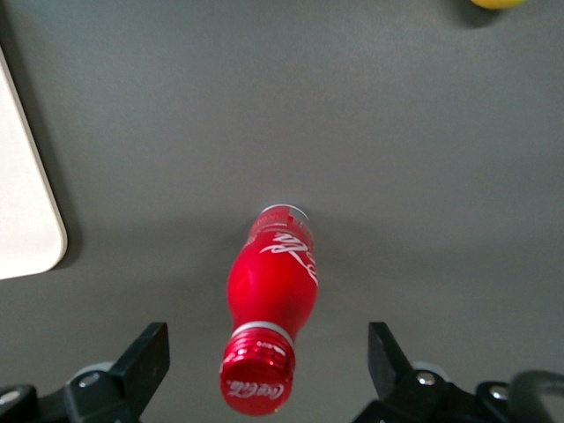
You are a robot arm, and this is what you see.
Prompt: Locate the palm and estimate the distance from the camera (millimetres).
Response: I can't spot any palm.

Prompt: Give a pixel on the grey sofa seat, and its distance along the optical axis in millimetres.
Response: I can't see the grey sofa seat here.

Prompt: the depth at the coke bottle?
Response: ~150 mm

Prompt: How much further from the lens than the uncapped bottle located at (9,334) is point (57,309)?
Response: No uncapped bottle in view, so I can't say.

